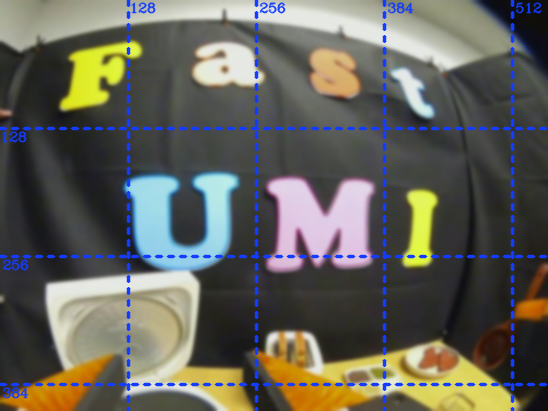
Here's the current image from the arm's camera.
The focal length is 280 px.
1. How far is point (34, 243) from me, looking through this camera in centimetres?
59 cm.
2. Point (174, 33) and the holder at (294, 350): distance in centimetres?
117 cm.
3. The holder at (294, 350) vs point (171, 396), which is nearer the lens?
Point (171, 396).
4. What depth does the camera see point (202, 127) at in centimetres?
77 cm.
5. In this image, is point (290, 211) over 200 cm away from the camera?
No.
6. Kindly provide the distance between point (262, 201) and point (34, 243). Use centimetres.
73 cm.
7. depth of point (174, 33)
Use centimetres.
79 cm.
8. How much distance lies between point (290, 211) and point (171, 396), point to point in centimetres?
61 cm.
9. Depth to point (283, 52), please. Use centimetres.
87 cm.
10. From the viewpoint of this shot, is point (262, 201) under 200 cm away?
Yes.
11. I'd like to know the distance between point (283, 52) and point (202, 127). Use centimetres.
47 cm.
